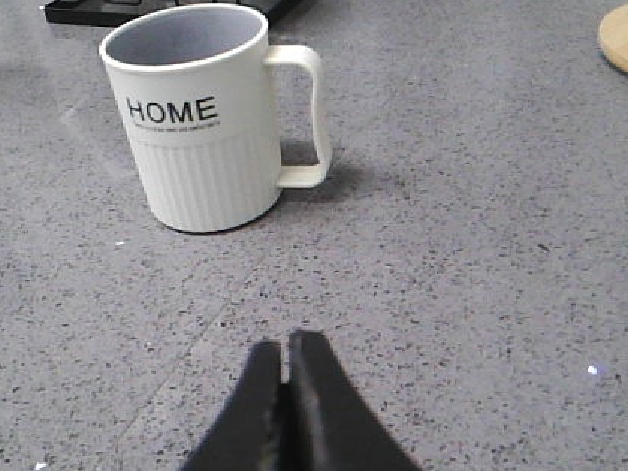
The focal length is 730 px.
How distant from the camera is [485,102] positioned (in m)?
0.455

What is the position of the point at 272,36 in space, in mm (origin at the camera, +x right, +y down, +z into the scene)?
(-33, -162, 587)

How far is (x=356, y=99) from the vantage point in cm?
47.9

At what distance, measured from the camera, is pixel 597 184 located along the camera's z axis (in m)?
0.374

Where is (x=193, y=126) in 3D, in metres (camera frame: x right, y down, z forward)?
(-0.056, -0.050, 0.334)

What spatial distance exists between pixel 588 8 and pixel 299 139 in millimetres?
268

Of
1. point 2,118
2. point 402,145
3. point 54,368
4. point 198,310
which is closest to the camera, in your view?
point 54,368

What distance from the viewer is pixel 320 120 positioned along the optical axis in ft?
1.213

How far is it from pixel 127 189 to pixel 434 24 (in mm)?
282

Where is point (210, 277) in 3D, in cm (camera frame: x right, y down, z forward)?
(-4.9, 2.0, 34.8)

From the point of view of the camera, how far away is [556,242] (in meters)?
0.341

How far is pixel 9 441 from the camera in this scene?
28.1 cm

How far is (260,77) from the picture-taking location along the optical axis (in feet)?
1.113

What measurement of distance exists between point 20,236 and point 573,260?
0.923ft

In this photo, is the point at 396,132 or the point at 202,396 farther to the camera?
the point at 396,132

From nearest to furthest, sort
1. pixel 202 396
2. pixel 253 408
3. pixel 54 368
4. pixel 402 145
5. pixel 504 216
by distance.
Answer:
pixel 253 408, pixel 202 396, pixel 54 368, pixel 504 216, pixel 402 145

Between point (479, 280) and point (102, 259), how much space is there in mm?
184

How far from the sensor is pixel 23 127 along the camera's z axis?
0.505 meters

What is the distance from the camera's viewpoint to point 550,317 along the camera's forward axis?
1.000 feet

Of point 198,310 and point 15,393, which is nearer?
point 15,393

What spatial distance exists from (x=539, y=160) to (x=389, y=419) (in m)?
0.189

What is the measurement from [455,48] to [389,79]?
6.4 cm

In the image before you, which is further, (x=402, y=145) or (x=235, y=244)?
(x=402, y=145)
